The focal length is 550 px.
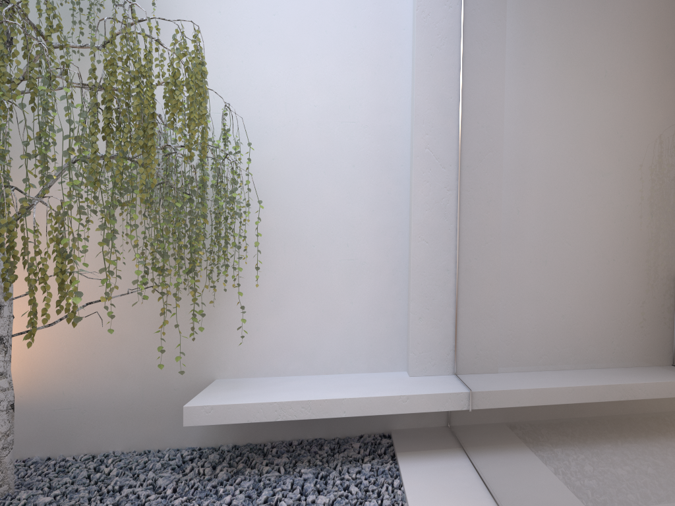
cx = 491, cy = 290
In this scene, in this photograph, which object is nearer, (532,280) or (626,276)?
(626,276)

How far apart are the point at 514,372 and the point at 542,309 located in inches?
16.8

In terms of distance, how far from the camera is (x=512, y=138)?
7.69 ft

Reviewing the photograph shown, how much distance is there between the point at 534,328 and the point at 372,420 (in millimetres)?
2004

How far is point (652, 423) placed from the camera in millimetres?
1225

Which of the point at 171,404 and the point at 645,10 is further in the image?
the point at 171,404

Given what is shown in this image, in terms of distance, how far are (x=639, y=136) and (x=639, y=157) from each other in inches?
2.0

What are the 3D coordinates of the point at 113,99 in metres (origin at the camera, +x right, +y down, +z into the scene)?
(-1.57, -0.78, 2.27)

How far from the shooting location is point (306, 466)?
306cm

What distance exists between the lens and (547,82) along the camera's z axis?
192cm

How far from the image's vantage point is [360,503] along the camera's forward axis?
2.62 m

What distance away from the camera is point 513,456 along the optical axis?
227 cm

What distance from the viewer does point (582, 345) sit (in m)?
1.61

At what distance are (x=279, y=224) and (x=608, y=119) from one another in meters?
2.59

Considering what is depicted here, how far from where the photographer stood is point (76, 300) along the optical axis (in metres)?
2.02

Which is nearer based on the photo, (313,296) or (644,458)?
(644,458)

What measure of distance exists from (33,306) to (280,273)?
5.05 feet

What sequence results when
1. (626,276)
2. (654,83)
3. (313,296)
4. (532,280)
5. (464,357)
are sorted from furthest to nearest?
(313,296)
(464,357)
(532,280)
(626,276)
(654,83)

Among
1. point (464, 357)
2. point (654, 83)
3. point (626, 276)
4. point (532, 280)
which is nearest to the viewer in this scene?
point (654, 83)

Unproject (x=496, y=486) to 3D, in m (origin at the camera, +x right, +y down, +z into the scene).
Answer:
(0.03, 0.90, 2.53)

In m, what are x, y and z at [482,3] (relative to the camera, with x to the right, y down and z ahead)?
(-0.09, -1.52, 2.93)

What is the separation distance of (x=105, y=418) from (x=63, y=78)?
1937mm

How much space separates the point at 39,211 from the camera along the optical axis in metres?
3.14
